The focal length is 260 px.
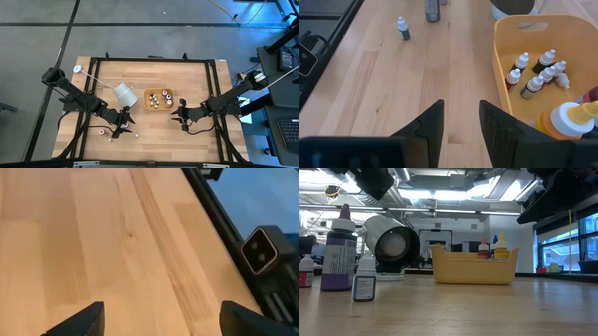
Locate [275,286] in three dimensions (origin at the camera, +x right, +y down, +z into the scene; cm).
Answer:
(14.9, 4.1, 31.9)

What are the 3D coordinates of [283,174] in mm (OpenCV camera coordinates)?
(1110, -645, 2279)

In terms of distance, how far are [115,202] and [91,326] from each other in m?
0.32

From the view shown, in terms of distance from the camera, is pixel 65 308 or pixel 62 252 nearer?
pixel 65 308

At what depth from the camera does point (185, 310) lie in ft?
0.99

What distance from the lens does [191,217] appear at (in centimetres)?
40.0

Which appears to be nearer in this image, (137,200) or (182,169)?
(137,200)

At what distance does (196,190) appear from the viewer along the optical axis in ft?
1.46

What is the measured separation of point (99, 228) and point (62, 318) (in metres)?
0.14

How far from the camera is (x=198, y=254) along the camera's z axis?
1.183 ft

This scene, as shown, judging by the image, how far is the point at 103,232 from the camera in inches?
13.69

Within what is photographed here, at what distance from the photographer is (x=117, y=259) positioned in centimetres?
32.7

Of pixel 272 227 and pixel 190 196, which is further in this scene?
pixel 190 196

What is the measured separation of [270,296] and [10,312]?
11.67 inches

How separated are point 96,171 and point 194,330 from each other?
0.29 meters

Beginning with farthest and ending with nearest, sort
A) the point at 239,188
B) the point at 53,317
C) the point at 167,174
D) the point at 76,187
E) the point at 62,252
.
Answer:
1. the point at 239,188
2. the point at 167,174
3. the point at 76,187
4. the point at 62,252
5. the point at 53,317

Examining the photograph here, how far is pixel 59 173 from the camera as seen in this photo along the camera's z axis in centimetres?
40.6

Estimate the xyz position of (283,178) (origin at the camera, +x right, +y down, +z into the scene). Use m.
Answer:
(1.091, -0.601, 2.238)

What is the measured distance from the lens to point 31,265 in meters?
0.30

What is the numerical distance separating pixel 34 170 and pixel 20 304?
0.756 ft

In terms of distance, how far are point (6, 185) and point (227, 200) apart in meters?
1.71

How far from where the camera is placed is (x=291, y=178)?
2251 mm

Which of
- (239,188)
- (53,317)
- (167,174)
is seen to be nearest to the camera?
(53,317)
